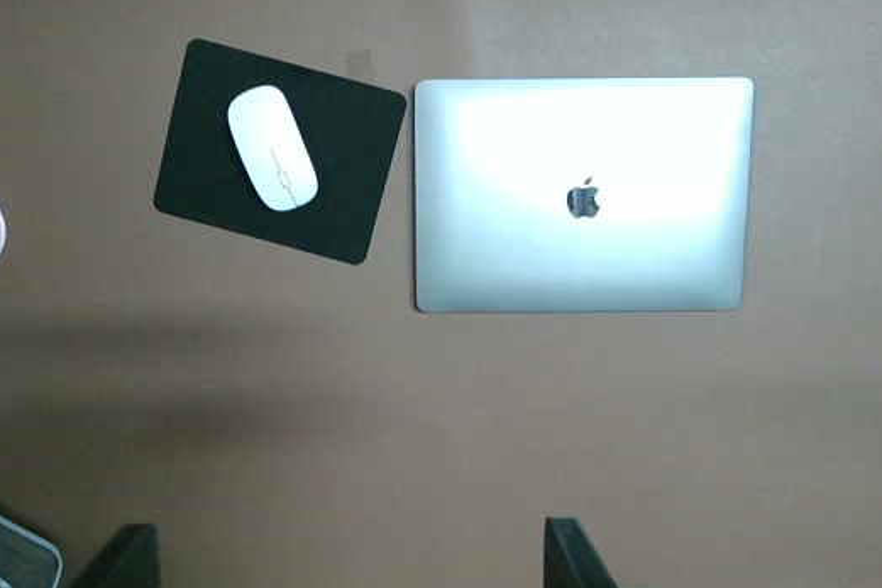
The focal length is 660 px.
Question: If you reflected this image in a mirror held along its bottom edge, would the reflection show the laptop to the right or left of the white mouse?
Answer: right

Question: If the image's left-right axis were kept as is, which side of the white mouse would the laptop be on: left or right?
Answer: right

Question: Which one would leave less free room on a small plate if set down on it, the white mouse or the laptop?
Answer: the laptop

Question: Centered and lined up on top of the white mouse, would the laptop extend past both ends of it?
Answer: yes

